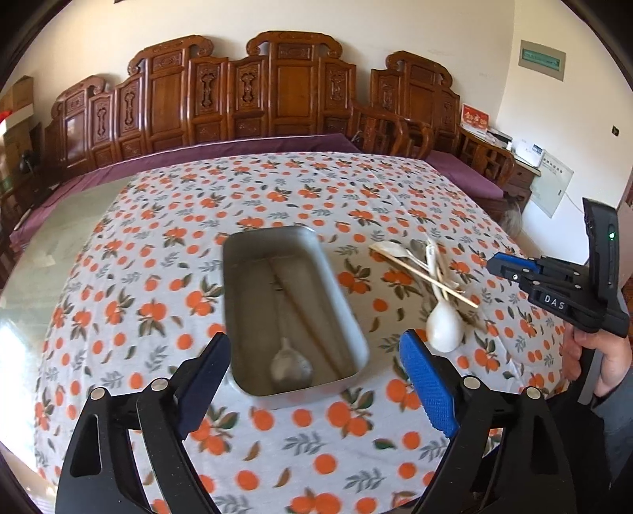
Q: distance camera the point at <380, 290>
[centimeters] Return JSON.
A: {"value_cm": 32.3}
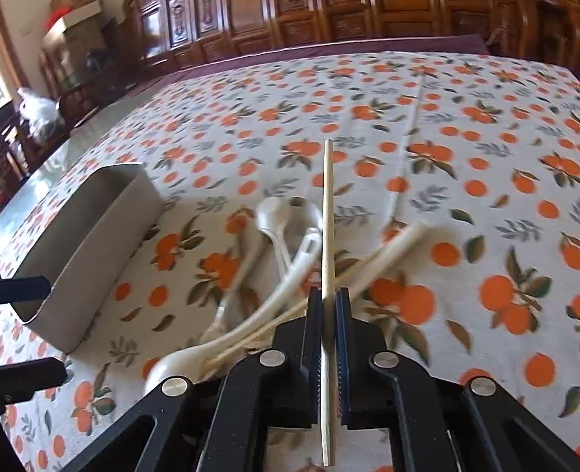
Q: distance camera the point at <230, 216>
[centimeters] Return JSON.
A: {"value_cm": 28.3}
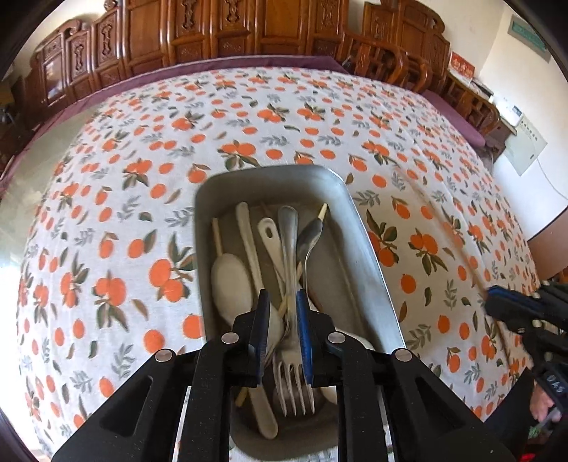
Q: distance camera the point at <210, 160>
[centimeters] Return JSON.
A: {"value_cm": 24.3}
